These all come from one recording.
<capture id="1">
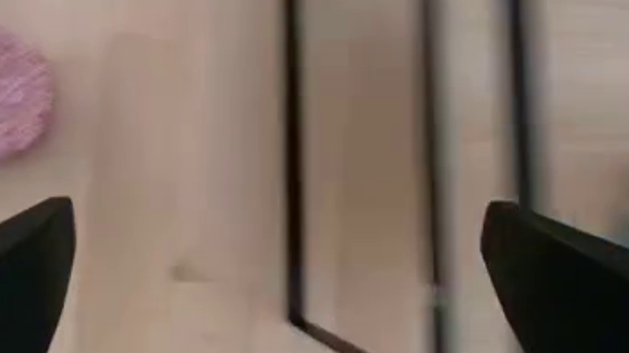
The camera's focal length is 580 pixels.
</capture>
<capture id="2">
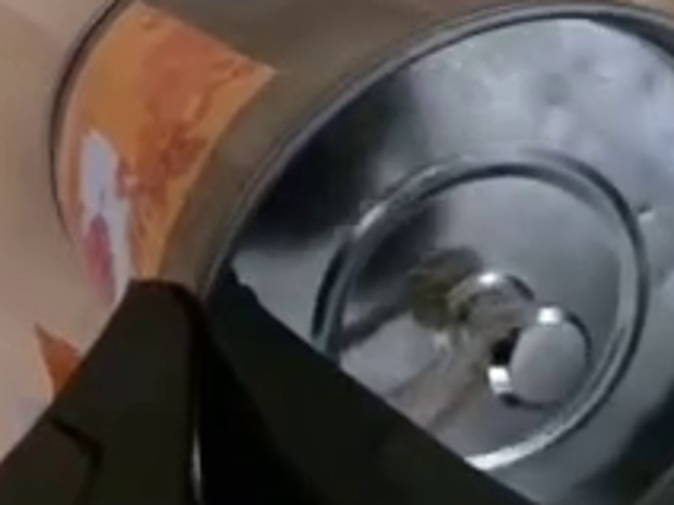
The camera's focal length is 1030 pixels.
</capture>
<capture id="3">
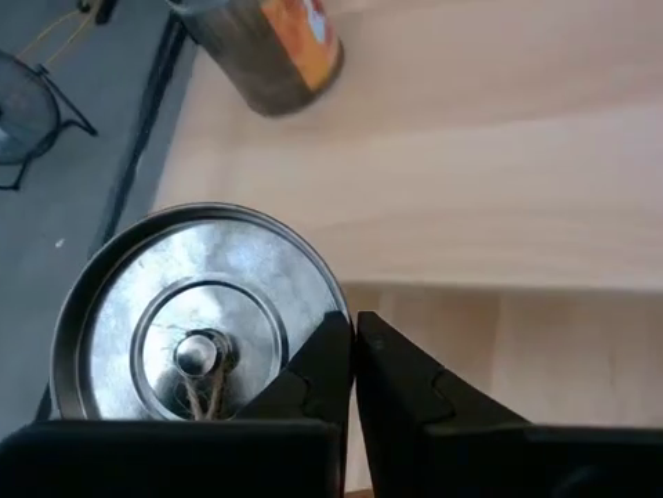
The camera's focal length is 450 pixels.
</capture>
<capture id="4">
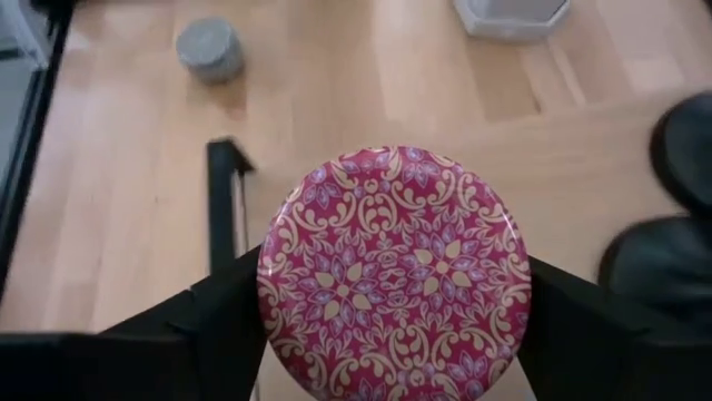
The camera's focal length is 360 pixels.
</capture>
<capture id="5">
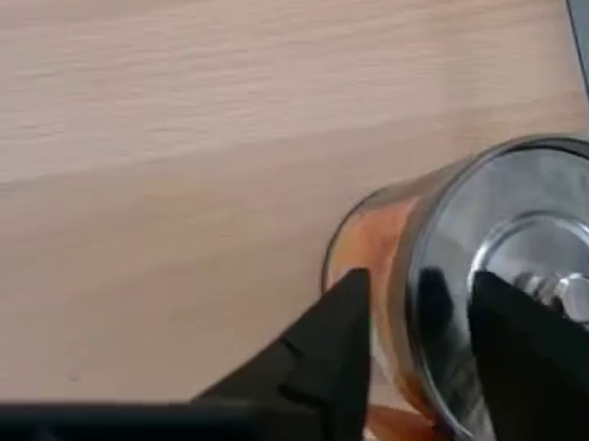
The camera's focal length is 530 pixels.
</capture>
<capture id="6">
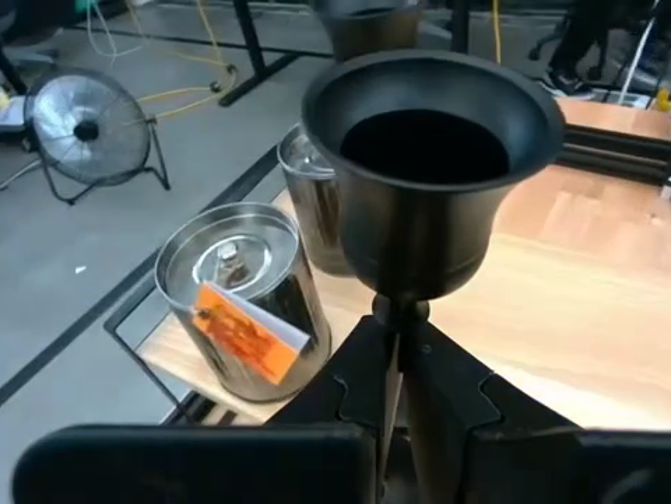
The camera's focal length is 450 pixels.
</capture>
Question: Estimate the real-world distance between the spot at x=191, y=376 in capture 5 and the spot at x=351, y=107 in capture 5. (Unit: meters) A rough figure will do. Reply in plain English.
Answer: Roughly 0.11 metres.

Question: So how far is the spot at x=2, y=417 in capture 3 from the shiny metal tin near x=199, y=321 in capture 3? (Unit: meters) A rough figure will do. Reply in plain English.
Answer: About 2.12 metres, straight-line.

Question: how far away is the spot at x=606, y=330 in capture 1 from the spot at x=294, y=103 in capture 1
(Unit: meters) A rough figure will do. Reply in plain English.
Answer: Looks like 0.26 metres.

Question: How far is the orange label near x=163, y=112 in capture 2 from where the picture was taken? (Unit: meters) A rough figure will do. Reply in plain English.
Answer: It's 0.13 metres away.

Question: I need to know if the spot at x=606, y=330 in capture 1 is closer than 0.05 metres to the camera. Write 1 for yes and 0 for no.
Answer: 0

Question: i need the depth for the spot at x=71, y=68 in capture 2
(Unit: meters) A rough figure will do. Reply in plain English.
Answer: That's 0.17 metres.

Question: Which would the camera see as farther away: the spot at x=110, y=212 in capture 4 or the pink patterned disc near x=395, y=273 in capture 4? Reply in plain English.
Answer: The spot at x=110, y=212 in capture 4 lies farther out.

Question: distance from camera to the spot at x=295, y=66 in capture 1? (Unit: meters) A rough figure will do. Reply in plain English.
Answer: Around 0.33 metres.

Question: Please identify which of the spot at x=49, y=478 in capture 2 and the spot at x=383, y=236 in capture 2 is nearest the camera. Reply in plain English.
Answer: Looks like the spot at x=49, y=478 in capture 2.

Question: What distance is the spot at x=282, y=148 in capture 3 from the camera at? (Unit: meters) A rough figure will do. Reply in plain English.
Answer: Estimated at 0.29 metres.

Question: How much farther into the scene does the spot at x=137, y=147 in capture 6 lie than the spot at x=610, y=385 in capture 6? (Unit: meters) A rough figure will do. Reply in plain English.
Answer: Close to 2.00 metres.

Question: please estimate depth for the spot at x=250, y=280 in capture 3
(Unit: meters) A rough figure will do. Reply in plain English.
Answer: 0.13 metres.

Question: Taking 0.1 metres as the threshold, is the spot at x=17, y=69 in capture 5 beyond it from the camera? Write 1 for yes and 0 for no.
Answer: 1

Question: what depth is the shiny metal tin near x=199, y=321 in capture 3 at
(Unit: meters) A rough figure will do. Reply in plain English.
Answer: About 0.13 metres from the camera.

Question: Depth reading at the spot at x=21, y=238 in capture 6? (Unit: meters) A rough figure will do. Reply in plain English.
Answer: The camera is 2.29 metres from the spot at x=21, y=238 in capture 6.

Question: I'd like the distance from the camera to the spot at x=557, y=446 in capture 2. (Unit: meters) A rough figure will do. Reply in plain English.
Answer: It's roughly 0.14 metres from the lens.

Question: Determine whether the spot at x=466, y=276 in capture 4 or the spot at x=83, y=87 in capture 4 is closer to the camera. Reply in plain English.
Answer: The spot at x=466, y=276 in capture 4 is the nearer one.

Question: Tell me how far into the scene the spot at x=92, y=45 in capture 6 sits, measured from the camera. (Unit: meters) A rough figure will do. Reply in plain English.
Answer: About 4.10 metres.

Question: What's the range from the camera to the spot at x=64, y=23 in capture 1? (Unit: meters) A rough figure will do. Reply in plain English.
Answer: Roughly 0.28 metres from the viewpoint.

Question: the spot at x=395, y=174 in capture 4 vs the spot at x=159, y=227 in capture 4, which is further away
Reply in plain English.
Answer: The spot at x=159, y=227 in capture 4 sits farther back.

